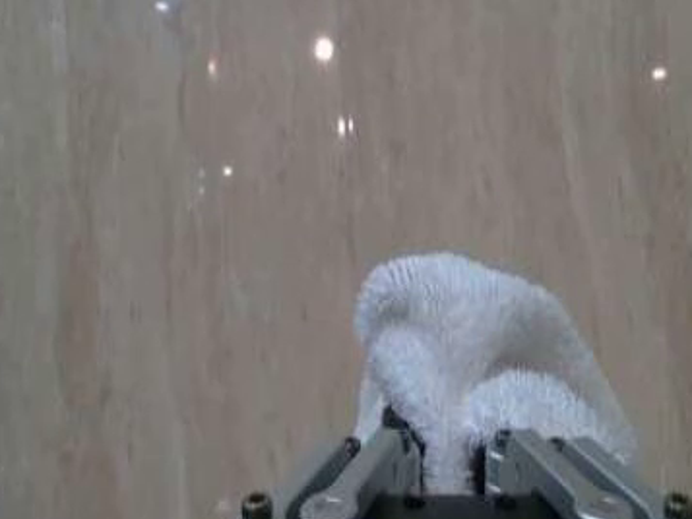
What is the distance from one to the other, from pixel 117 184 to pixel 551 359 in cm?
27.4

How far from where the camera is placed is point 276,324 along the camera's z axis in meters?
0.36

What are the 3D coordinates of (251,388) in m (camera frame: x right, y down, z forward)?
(-0.051, 0.053, 0.356)

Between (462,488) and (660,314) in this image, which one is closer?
(462,488)

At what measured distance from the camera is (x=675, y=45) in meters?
0.35

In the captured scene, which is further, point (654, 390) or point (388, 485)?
point (654, 390)

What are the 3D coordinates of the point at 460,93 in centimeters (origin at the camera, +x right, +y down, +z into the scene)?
(6.8, -7.3, 35.9)

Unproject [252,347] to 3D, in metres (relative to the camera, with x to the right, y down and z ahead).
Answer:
(-0.050, 0.036, 0.358)

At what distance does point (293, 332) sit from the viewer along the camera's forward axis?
0.36 meters

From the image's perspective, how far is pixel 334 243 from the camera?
359 millimetres

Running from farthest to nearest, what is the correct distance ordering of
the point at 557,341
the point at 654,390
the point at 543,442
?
the point at 654,390, the point at 557,341, the point at 543,442

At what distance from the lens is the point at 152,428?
0.36m

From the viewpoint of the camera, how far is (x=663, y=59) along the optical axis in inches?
13.69

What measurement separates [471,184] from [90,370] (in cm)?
22.8

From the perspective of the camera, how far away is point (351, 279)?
1.165 ft

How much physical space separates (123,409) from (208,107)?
0.447 feet

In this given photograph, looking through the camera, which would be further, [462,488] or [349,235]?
[349,235]

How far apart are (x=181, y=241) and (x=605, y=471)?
0.905 feet

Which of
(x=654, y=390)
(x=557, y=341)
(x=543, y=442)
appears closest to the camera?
(x=543, y=442)

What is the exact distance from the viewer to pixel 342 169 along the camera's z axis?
36.2 cm

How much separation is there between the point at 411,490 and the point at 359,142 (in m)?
0.22

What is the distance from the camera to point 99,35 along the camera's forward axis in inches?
15.20

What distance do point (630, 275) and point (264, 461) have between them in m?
0.22
